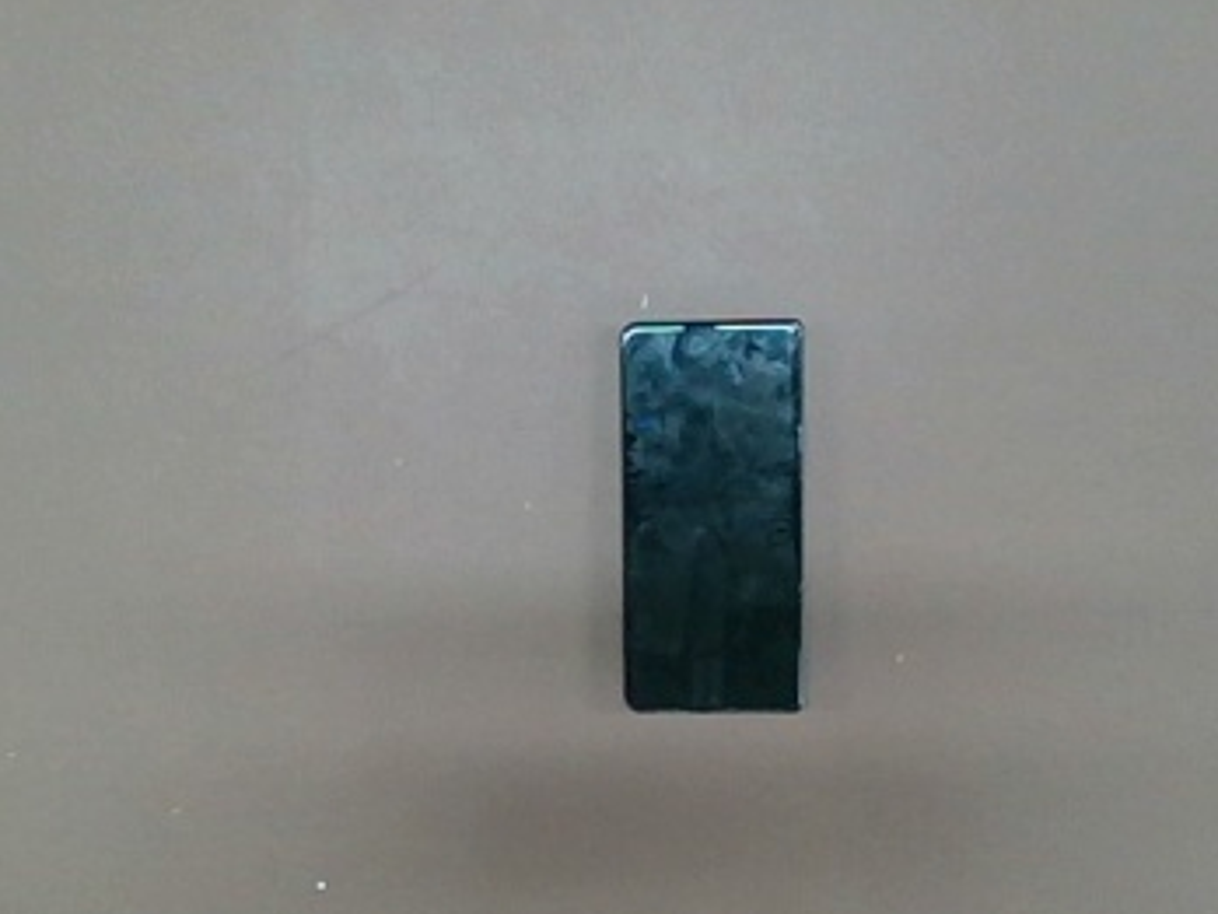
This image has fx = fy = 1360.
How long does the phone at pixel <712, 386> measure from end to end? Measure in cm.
approx. 15.4 centimetres
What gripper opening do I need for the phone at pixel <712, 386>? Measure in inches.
approx. 2.7 inches
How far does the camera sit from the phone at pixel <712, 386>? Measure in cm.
approx. 53.6 centimetres
